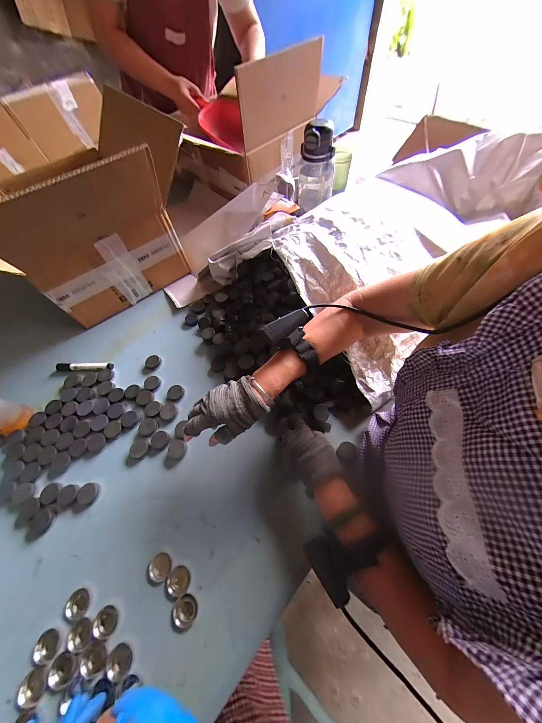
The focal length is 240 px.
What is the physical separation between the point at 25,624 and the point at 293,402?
515 mm

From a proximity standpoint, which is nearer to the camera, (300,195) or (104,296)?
(104,296)

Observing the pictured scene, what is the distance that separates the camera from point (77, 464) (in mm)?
450

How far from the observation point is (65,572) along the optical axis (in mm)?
378

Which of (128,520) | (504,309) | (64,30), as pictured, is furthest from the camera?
(64,30)

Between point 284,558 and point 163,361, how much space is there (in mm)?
446

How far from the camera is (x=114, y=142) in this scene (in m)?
0.804

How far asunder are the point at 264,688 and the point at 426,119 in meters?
1.601

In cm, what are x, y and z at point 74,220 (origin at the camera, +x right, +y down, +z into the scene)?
(-35.6, -25.6, 44.1)

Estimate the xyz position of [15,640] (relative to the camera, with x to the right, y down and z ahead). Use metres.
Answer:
(-0.363, 0.396, 0.345)

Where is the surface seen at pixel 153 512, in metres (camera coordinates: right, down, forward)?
(-0.198, 0.253, 0.408)

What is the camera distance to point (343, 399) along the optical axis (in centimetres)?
46.3

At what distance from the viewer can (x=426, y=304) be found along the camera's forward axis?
290 mm

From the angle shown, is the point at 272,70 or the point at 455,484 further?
the point at 272,70

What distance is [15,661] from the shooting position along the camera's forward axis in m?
0.333

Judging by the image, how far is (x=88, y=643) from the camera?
1.097 ft

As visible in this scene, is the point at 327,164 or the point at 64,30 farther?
the point at 64,30

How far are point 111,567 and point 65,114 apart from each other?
223.5 cm

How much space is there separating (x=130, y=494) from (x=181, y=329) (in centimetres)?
36.4

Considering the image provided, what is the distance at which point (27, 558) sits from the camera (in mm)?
394

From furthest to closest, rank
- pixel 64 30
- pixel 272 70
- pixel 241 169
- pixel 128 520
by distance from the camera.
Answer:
pixel 64 30 > pixel 241 169 > pixel 272 70 > pixel 128 520

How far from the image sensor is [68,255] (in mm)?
496

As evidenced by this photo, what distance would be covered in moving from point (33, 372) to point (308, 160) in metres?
0.856
